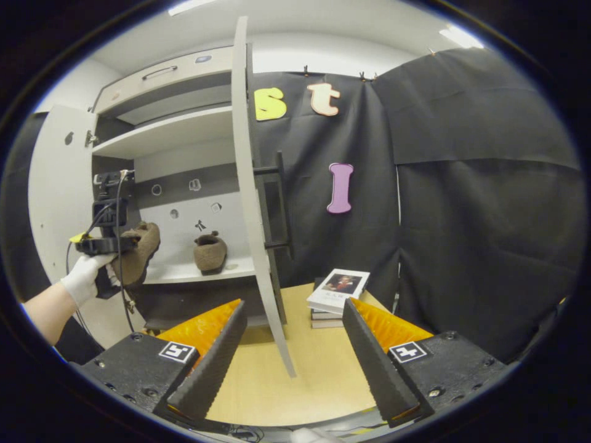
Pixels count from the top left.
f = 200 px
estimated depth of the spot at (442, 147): 68.3 centimeters
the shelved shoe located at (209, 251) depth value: 43.2 centimeters
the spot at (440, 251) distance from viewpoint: 82.2 centimeters
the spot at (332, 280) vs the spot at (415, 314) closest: the spot at (332, 280)
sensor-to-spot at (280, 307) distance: 49.0 centimeters
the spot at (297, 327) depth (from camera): 60.1 centimeters
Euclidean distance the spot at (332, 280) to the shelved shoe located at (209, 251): 51.5 centimeters
